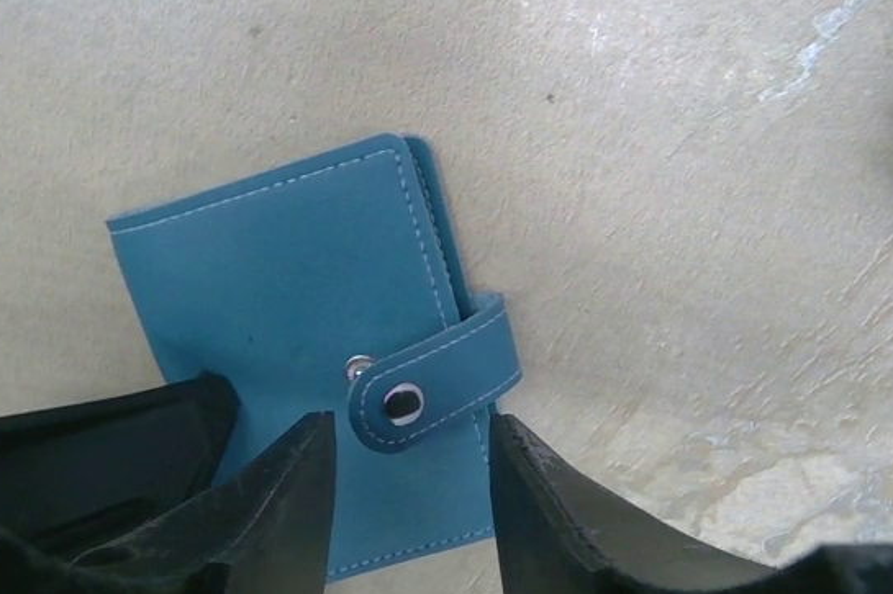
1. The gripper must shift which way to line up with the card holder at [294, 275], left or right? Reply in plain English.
Pretty sure it's left.
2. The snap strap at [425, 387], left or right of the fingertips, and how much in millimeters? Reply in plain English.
Should be 3mm right.
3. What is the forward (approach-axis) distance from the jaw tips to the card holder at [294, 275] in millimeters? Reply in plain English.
Approx. 38mm.
